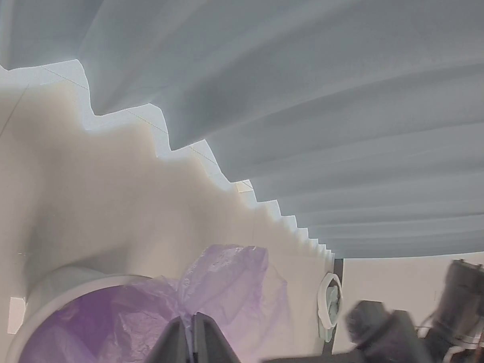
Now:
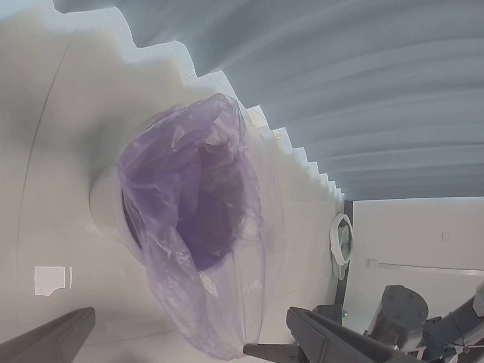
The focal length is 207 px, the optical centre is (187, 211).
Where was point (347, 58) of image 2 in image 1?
[357, 138]
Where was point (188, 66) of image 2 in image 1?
[162, 134]
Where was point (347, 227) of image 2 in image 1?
[337, 287]
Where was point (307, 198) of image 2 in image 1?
[294, 267]
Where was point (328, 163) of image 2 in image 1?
[320, 230]
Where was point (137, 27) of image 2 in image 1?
[96, 91]
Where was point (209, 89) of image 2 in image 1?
[187, 161]
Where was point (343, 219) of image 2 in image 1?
[332, 279]
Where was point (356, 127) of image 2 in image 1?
[354, 202]
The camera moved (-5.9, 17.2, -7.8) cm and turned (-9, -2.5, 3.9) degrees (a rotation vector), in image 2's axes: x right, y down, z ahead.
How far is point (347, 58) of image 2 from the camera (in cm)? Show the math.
Match in image 1: (357, 138)
Lens distortion: too large to triangulate
Estimated depth ≈ 38.6 cm
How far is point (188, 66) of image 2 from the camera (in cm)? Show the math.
Match in image 1: (162, 134)
Lens distortion: too large to triangulate
Estimated depth ≈ 57.5 cm
